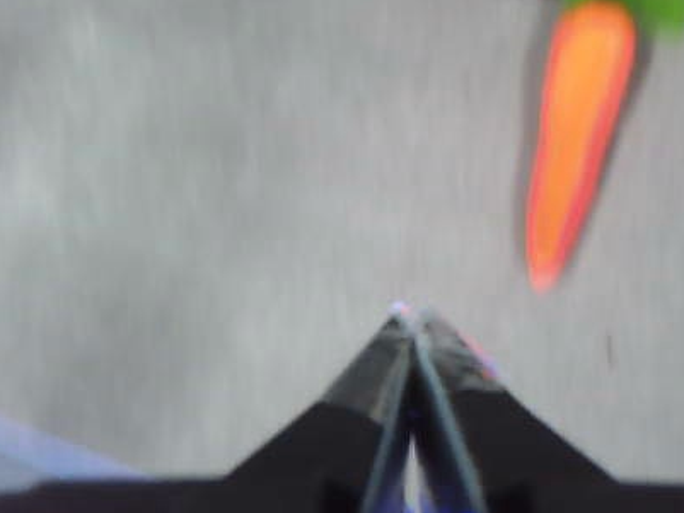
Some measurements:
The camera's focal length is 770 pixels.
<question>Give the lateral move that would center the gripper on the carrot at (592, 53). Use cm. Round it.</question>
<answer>Right: 9 centimeters</answer>
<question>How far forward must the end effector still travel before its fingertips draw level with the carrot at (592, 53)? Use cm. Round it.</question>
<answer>Roughly 26 centimeters</answer>
